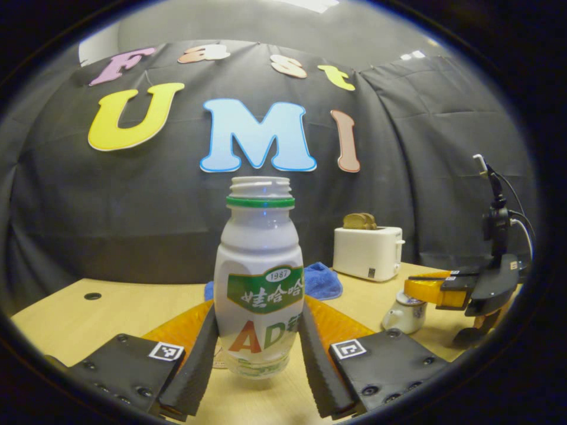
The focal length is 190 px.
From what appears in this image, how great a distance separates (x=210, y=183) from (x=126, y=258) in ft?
1.184

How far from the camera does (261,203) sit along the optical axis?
0.088 metres

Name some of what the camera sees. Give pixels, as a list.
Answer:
- small white ceramic teapot (404, 313)
- light wooden tabletop (69, 321)

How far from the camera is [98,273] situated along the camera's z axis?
1.122ft

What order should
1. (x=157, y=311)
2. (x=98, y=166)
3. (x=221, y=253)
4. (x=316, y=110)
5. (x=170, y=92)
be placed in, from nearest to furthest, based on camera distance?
(x=221, y=253), (x=157, y=311), (x=98, y=166), (x=170, y=92), (x=316, y=110)

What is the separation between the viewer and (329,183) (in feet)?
2.012

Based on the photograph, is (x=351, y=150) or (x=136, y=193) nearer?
(x=136, y=193)

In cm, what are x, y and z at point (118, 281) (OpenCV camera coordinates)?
(-50.2, 25.0, 37.3)

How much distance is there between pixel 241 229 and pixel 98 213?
1.890 ft

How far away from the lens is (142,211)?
40.3 centimetres

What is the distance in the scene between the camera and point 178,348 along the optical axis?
5.4cm

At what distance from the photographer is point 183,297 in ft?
1.236

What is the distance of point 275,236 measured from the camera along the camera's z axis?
0.298ft

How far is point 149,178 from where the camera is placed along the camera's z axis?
0.410 meters

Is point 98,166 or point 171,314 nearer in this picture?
point 171,314

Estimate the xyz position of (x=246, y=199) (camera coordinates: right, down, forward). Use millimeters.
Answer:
(-18, -7, 89)

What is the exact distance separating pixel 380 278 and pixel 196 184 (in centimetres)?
57.1

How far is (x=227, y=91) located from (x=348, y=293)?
782 mm
